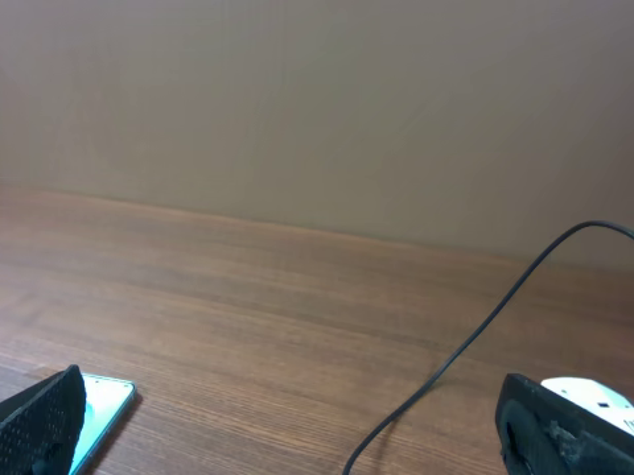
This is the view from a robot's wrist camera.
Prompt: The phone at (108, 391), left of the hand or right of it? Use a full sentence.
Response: The side of the gripper that the phone at (108, 391) is on is the left.

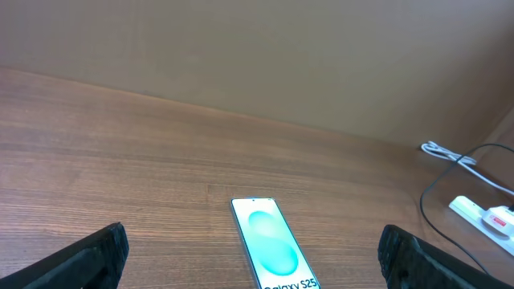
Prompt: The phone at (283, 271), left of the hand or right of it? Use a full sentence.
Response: The side of the gripper that the phone at (283, 271) is on is the right.

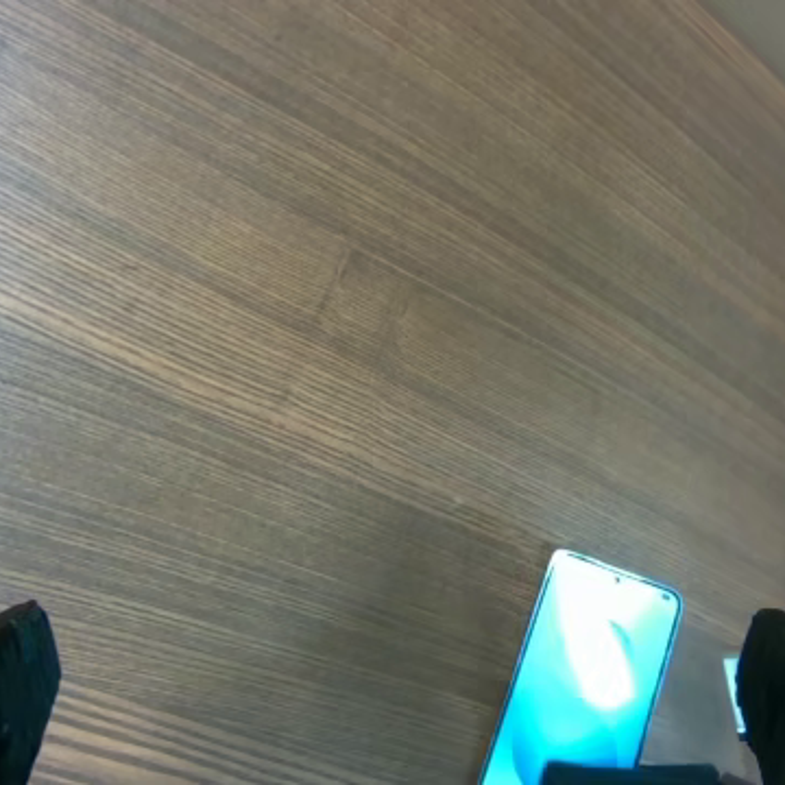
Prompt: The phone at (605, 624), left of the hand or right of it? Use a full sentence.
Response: The side of the gripper that the phone at (605, 624) is on is the right.

